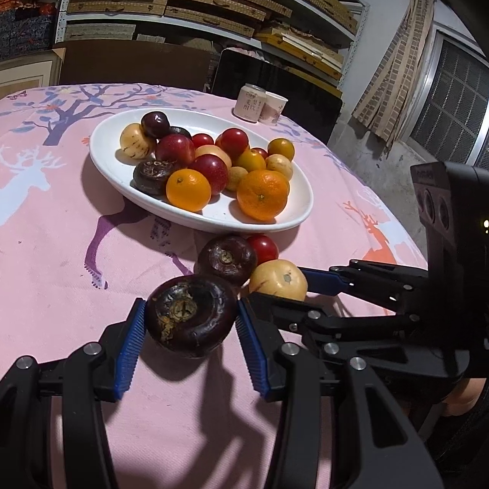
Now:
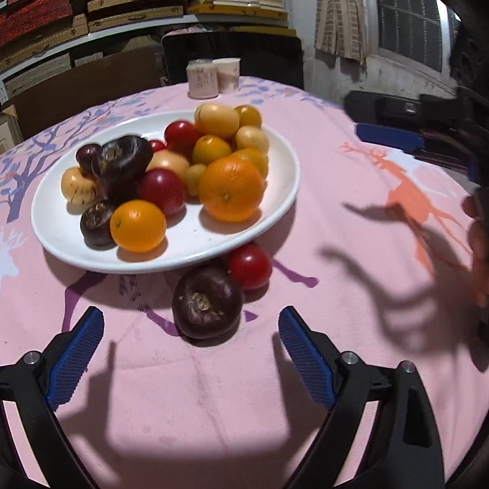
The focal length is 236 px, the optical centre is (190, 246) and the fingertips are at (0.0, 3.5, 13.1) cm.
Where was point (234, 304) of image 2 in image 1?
[251, 263]
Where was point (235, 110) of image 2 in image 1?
[276, 140]
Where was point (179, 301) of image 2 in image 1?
[207, 252]
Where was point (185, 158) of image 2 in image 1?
[230, 158]
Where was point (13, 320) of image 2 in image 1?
[34, 225]
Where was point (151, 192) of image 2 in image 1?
[205, 170]
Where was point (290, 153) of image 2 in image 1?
[308, 189]
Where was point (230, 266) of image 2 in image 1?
[252, 242]
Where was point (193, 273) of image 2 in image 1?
[222, 237]
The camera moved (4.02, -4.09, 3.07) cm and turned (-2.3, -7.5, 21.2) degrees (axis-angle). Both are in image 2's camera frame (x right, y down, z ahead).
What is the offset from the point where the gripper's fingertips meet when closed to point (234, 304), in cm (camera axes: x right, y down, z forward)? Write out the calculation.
In image 1: (251, 263)
Lens distortion: small
Corrected for the turn = (251, 263) rotated by (2.3, 7.5, -21.2) degrees = (285, 224)
Shift in y = 224 - 304 = -80 px
Pixels from centre = 224 - 246 = -22 px
Depth = (focal length × move down - pixels from centre × move ahead) / shift = (236 × (-4.09) - (-22) × 3.07) / (-80) = (-965.24 - (-67.54)) / (-80) = -897.7 / (-80) = 11.2 cm
Right of the camera = (x - centre x) × depth / focal length = (234 - 190) × 11.2 / 236 = 2.1 cm
Down from the camera = (y - centre y) × depth / focal length = (304 - 246) × 11.2 / 236 = 2.8 cm
From the fingertips = (right, down, depth) - fingertips = (2.1, 2.8, 11.2) - (0.0, 3.5, 13.1) = (2.1, -0.7, -1.9) cm
Is that point where the fingertips would close? maybe
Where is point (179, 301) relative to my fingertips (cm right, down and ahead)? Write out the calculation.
In image 1: (207, 252)
Lens distortion: small
Corrected for the turn = (207, 252) rotated by (2.3, 7.5, -21.2) degrees = (237, 230)
Shift in y = 230 - 301 = -71 px
Pixels from centre = 230 - 246 = -16 px
Depth = (focal length × move down - pixels from centre × move ahead) / shift = (236 × (-4.09) - (-16) × 3.07) / (-71) = (-965.24 - (-49.12)) / (-71) = -916.12 / (-71) = 12.9 cm
Right of the camera = (x - centre x) × depth / focal length = (179 - 190) × 12.9 / 236 = -0.6 cm
Down from the camera = (y - centre y) × depth / focal length = (301 - 246) × 12.9 / 236 = 3.0 cm
From the fingertips = (right, down, depth) - fingertips = (-0.6, 3.0, 12.9) - (0.0, 3.5, 13.1) = (-0.6, -0.5, -0.2) cm
Is that point where the fingertips would close? yes
